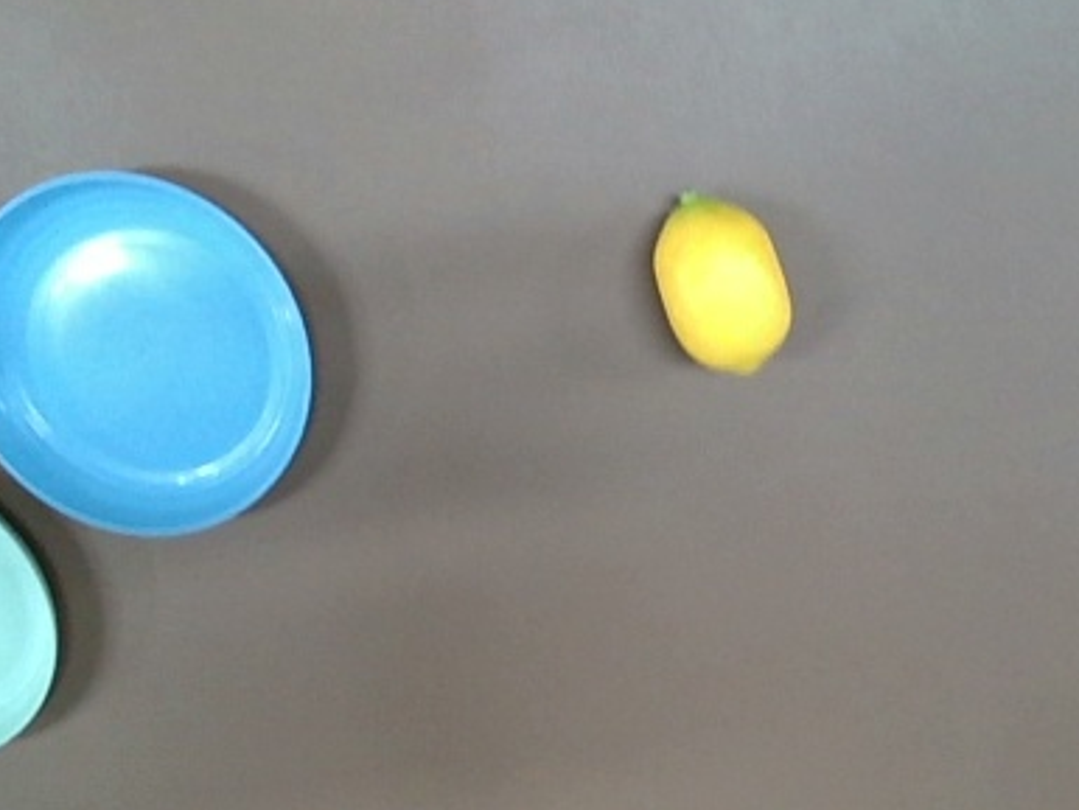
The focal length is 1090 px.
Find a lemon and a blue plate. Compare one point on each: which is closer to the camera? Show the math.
Lemon: at (718, 273), depth ≈ 49.6 cm
Blue plate: at (127, 329), depth ≈ 58.5 cm
Depths: 49.6 < 58.5
Answer: lemon
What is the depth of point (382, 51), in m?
0.545
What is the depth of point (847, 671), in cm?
62.4
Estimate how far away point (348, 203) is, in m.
0.571
